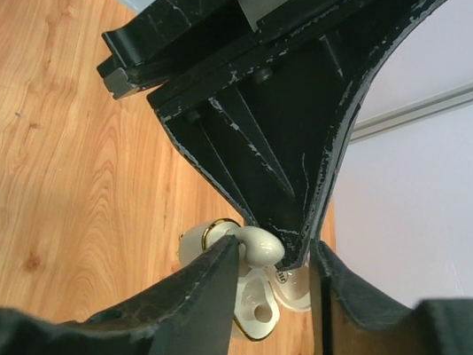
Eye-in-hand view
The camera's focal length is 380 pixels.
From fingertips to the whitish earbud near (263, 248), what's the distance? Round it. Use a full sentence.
The distance from the fingertips to the whitish earbud near (263, 248) is 1 cm.
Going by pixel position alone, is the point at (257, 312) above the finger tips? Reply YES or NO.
NO.
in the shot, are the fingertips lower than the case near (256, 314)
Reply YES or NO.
NO.
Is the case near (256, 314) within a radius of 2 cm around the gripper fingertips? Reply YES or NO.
NO
